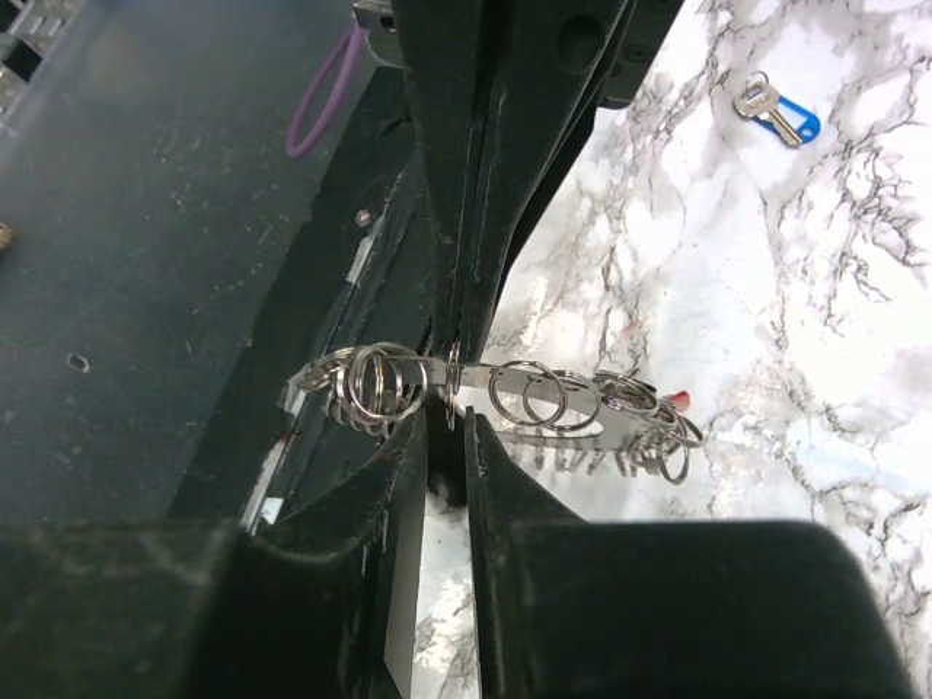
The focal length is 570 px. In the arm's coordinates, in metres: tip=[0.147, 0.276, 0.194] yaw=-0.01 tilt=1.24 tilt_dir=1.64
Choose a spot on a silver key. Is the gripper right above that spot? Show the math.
Silver key: pixel (759, 101)
Where the gripper would land: (532, 502)
Error right in the image ≈ 0.160 m
Error up in the image ≈ 0.243 m
Image right, in the arm's axes = (cos(yaw), sin(yaw)) = (cos(-0.01), sin(-0.01)) = (1.000, -0.010)
Image up, in the arm's axes = (-sin(yaw), cos(yaw)) = (0.010, 1.000)
Move = error right × image right + error up × image up = 0.160 × (1.000, -0.010) + 0.243 × (0.010, 1.000) = (0.162, 0.241) m
Target = tip + move = (0.147, 0.276) + (0.162, 0.241) = (0.309, 0.517) m
Distance to move = √(0.162² + 0.241²) = 0.290 m
Lined up (within 0.02 m)? 0.290 ≥ 0.02, so no
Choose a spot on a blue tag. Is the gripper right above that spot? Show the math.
Blue tag: pixel (810, 127)
Where the gripper would land: (532, 502)
Error right in the image ≈ 0.184 m
Error up in the image ≈ 0.217 m
Image right, in the arm's axes = (cos(yaw), sin(yaw)) = (cos(-0.01), sin(-0.01)) = (1.000, -0.010)
Image up, in the arm's axes = (-sin(yaw), cos(yaw)) = (0.010, 1.000)
Move = error right × image right + error up × image up = 0.184 × (1.000, -0.010) + 0.217 × (0.010, 1.000) = (0.186, 0.215) m
Target = tip + move = (0.147, 0.276) + (0.186, 0.215) = (0.333, 0.491) m
Distance to move = √(0.186² + 0.215²) = 0.284 m
Lined up (within 0.02 m)? 0.284 ≥ 0.02, so no
